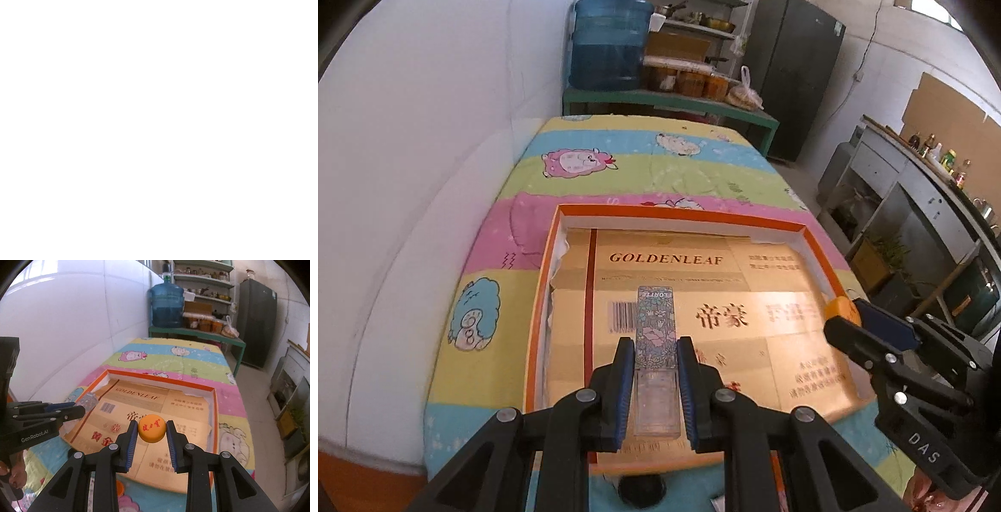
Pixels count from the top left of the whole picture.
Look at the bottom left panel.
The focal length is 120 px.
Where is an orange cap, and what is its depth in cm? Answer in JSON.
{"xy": [152, 428], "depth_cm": 11.6}
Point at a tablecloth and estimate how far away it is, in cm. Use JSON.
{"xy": [174, 361], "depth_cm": 42.5}
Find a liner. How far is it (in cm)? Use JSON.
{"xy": [170, 400], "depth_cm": 27.2}
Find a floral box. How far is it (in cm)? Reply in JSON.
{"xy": [89, 401], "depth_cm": 17.5}
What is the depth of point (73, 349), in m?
0.297
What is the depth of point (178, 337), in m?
1.018
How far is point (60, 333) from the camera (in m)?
0.234
